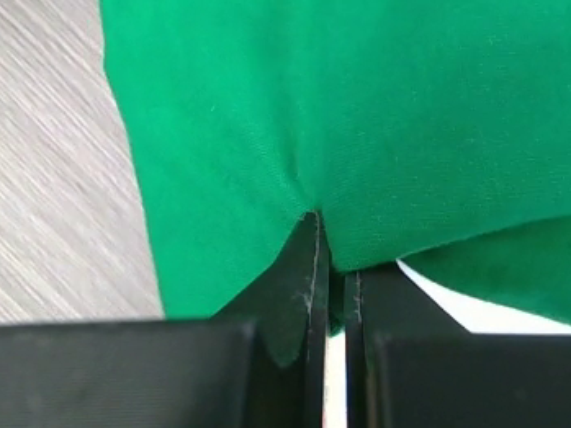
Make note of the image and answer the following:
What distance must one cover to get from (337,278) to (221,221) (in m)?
0.071

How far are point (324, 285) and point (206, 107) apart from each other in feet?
0.277

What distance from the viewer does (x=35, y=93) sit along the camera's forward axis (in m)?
0.337

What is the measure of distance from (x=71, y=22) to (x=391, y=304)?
0.958ft

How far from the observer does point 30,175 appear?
342 millimetres

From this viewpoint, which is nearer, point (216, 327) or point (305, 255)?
point (216, 327)

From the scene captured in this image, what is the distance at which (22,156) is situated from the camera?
341mm

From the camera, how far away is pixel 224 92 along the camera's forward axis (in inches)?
6.54

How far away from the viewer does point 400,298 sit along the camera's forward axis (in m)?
0.092

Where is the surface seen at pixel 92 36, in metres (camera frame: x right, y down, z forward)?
(-0.098, -0.091, 0.330)

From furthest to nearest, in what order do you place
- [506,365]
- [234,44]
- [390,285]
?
[234,44] > [390,285] > [506,365]

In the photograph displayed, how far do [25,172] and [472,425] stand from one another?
0.343 m

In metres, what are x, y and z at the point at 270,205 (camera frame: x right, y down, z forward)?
(-0.003, -0.002, 0.158)

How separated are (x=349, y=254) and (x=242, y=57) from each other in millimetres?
73

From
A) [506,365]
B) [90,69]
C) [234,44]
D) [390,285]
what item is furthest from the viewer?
[90,69]

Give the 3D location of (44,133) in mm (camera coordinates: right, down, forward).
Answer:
(-122, -42, 339)

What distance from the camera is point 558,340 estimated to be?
3.4 cm

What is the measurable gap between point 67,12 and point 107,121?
0.059 metres

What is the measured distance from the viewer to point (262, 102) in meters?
0.159

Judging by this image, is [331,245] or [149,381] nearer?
[149,381]

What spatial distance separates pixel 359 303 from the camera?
0.092m

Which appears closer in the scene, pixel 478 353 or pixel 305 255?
pixel 478 353

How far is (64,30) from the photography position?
33.1cm
